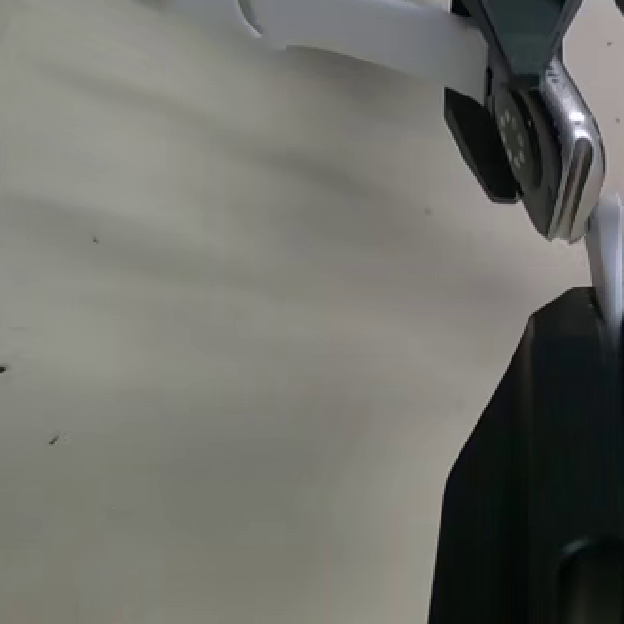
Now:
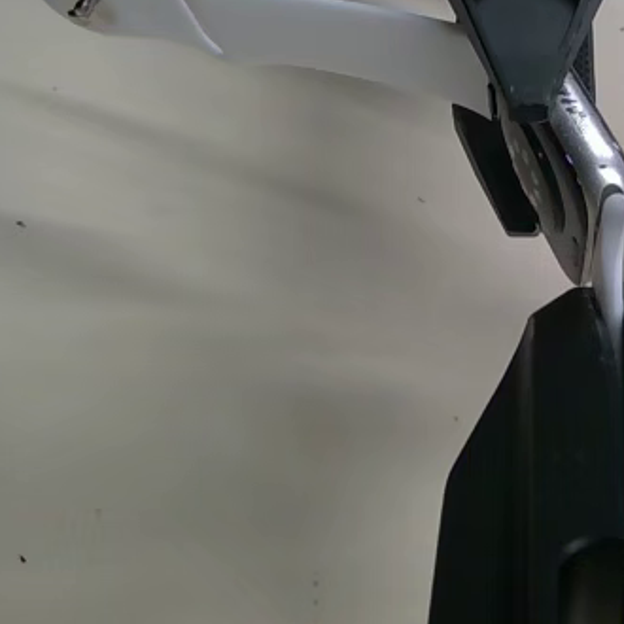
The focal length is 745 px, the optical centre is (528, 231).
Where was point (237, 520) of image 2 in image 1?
[281, 483]
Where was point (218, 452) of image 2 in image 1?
[264, 427]
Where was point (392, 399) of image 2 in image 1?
[407, 383]
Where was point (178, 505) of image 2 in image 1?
[234, 470]
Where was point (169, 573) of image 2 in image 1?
[229, 525]
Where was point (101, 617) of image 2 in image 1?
[177, 558]
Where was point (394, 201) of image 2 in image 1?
[403, 209]
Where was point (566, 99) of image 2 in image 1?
moved
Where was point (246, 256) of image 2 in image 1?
[279, 259]
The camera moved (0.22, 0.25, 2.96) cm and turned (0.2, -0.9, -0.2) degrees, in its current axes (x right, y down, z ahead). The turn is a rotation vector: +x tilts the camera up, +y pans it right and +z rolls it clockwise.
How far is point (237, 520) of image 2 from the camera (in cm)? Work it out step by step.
Same point in image 1: (281, 483)
Lens distortion: small
With the camera's turn undone = (281, 483) rotated by (-0.2, 0.9, 0.2) degrees = (293, 484)
Disparity in x = 293 - 237 = 56 px
Pixels from centre = 293 - 528 = -235 px
Depth = (focal length * move right - pixels from centre * move ahead) / disparity = (745 * 0.22 - (-235) * 2.96) / 56 = (163.9 - (-695.6)) / 56 = 859.5 / 56 = 15.3 cm
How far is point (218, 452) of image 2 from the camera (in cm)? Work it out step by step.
Same point in image 1: (264, 427)
Lens distortion: small
With the camera's turn undone = (264, 427) rotated by (-0.2, 0.9, 0.2) degrees = (276, 428)
Disparity in x = 276 - 218 = 58 px
Pixels from centre = 276 - 528 = -252 px
Depth = (focal length * move right - pixels from centre * move ahead) / disparity = (745 * 0.22 - (-252) * 2.96) / 58 = (163.9 - (-745.92)) / 58 = 909.82 / 58 = 15.7 cm
